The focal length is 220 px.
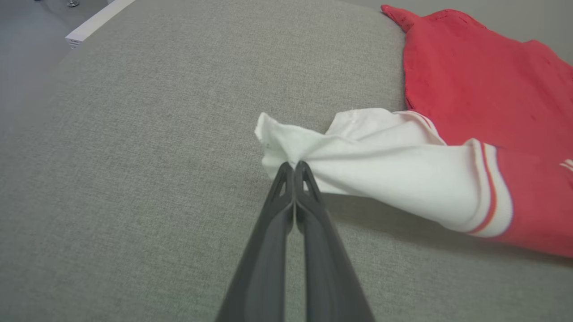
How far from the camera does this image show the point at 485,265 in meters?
0.150

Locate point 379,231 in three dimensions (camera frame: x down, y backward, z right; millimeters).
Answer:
(57, -156, 68)

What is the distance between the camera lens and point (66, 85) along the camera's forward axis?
203mm

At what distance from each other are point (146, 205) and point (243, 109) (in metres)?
0.107

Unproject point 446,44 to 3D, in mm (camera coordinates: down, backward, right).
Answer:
(-143, -275, 210)

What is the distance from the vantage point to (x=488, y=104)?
0.228 meters

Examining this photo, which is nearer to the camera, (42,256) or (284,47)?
(42,256)

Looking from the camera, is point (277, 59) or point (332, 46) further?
point (332, 46)

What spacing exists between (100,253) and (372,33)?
1.163 feet

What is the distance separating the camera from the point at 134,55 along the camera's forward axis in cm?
22.8

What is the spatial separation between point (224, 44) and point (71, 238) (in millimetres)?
220

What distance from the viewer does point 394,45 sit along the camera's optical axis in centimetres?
27.0

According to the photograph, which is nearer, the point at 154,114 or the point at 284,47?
the point at 154,114

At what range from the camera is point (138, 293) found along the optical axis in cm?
12.9

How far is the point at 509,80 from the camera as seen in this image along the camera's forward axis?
25.3 centimetres

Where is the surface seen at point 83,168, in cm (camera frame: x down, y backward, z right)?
(1.1, -16.0, -15.2)

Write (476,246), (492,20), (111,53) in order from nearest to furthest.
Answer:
(476,246) < (111,53) < (492,20)

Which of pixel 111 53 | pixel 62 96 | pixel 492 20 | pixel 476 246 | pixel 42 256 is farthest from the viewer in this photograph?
pixel 492 20

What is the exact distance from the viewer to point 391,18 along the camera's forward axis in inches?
12.36

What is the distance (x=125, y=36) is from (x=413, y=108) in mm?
324

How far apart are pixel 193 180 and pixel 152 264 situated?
5.9 centimetres

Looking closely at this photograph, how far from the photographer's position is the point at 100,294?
4.98 inches
